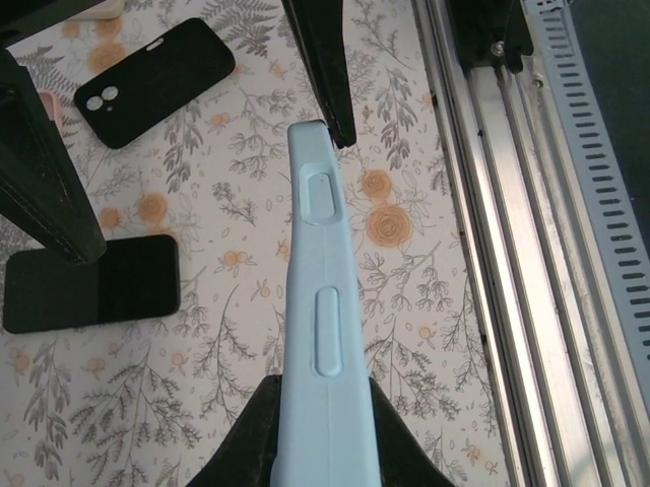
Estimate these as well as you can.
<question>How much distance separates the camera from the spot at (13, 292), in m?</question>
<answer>0.362 m.</answer>
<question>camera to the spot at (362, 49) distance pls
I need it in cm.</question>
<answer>44.0 cm.</answer>
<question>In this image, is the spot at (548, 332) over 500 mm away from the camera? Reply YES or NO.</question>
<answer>NO.</answer>
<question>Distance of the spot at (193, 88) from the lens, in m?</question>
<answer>0.421 m.</answer>
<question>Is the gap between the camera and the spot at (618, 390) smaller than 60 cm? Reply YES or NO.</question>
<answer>YES.</answer>
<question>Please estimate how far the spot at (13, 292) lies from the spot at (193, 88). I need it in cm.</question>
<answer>24.3 cm.</answer>
